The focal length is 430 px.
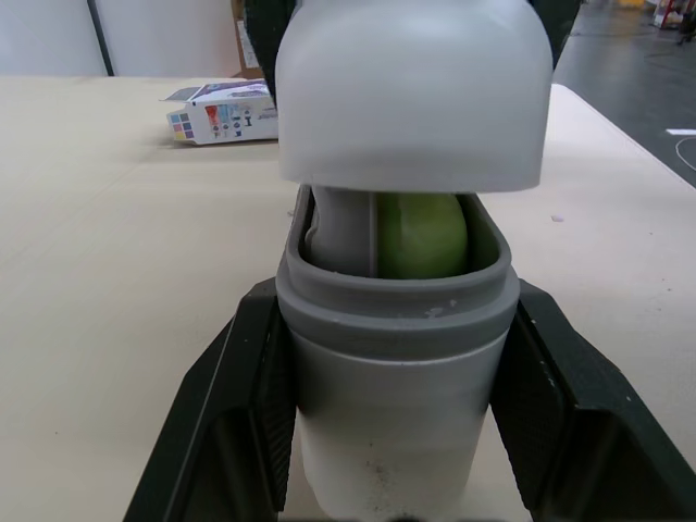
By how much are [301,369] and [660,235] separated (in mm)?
250

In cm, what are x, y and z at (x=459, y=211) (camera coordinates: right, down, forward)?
(1.9, -0.8, 7.2)

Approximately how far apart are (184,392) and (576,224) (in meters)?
0.253

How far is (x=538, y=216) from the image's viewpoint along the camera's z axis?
0.859 ft

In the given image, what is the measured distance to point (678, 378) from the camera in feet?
0.516

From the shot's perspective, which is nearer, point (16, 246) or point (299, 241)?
point (299, 241)

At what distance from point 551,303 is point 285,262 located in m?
0.048

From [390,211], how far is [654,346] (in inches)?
6.49

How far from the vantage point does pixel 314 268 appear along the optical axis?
67mm

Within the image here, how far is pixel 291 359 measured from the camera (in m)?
0.076

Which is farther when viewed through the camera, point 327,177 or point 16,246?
point 16,246

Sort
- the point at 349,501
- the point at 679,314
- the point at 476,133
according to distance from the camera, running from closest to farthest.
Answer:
the point at 476,133
the point at 349,501
the point at 679,314

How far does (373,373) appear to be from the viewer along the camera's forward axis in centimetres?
6.6

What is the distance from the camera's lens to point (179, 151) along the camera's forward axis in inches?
14.70

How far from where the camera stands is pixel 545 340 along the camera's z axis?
0.219ft

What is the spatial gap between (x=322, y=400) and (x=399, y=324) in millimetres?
23

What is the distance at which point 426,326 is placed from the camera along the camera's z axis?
0.062m

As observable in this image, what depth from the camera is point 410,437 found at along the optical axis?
7.5 cm

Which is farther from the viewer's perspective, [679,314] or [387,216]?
[679,314]

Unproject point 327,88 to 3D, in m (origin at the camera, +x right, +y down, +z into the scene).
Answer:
(-0.003, -0.025, 0.060)

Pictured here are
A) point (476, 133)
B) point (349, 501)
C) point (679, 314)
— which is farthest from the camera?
point (679, 314)

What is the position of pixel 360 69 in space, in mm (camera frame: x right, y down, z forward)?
(2, -27, 59)

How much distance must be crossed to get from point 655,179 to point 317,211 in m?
0.325
